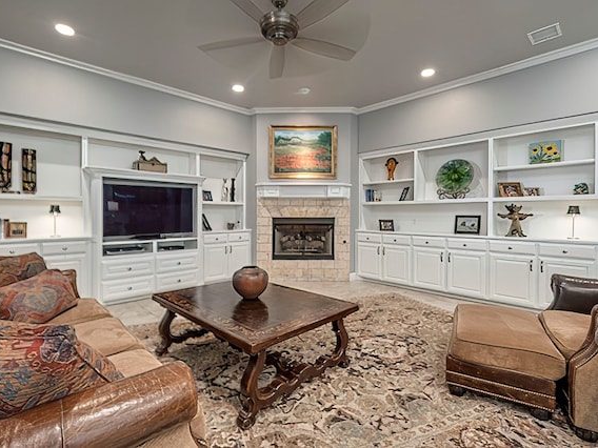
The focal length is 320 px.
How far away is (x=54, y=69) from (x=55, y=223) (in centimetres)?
180

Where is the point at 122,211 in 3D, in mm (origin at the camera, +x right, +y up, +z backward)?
(-2318, 160, -4227)

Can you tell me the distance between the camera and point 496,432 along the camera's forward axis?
1.71 metres

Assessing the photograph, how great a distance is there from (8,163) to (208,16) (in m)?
2.77

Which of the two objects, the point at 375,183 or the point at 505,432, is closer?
the point at 505,432

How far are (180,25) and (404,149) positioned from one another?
139 inches

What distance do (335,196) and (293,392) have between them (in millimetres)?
3789

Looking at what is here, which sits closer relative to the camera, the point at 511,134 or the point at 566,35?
the point at 566,35

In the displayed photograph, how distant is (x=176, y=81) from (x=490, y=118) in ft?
13.8

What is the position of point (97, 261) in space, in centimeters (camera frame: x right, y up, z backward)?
(-247, -46, -394)

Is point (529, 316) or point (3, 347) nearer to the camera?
point (3, 347)

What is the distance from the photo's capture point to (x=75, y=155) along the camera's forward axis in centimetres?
412

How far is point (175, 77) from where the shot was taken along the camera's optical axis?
14.0 ft

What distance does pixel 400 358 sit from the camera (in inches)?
101

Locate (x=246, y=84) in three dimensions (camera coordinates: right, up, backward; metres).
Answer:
(-0.73, 1.95, -4.51)

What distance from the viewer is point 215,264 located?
516 cm

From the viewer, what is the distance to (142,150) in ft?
15.4

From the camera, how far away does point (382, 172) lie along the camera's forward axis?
568 centimetres

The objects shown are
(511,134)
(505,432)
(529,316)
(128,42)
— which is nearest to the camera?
(505,432)

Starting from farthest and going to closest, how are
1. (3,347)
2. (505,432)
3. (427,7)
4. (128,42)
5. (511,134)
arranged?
(511,134), (128,42), (427,7), (505,432), (3,347)

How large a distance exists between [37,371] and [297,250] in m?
5.00

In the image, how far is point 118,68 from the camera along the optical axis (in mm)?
4008

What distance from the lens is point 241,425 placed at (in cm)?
173
